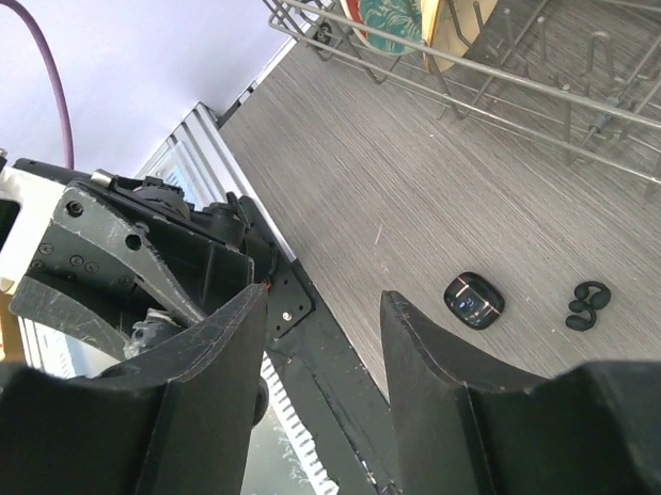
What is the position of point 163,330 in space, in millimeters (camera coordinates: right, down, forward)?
(-69, 34, 172)

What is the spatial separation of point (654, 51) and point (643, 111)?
53mm

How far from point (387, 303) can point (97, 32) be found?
22.94 inches

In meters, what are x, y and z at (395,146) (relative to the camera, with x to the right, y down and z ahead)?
(0.075, -0.117, 0.485)

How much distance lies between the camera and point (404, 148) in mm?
478

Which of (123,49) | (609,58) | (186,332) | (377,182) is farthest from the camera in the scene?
(123,49)

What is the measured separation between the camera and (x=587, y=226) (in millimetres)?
372

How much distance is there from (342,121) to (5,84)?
0.425m

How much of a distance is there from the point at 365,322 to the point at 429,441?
385 millimetres

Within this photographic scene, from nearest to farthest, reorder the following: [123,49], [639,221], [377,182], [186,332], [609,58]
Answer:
[186,332], [639,221], [609,58], [377,182], [123,49]

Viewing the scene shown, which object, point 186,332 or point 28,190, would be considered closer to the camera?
point 186,332

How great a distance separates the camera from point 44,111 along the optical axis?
56.7 cm

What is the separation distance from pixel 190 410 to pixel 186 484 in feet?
0.054

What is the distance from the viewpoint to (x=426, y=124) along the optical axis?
47.1cm

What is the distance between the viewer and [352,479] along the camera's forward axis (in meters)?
0.430

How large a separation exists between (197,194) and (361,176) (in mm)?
277

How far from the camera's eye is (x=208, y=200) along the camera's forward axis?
62.0cm

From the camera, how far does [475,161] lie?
434 mm

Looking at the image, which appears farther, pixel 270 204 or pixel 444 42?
pixel 270 204

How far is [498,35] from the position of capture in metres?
0.444

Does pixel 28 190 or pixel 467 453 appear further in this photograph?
pixel 28 190

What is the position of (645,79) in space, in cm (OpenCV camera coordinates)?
(27.8, -14.9, 36.7)

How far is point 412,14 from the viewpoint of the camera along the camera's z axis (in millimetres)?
409
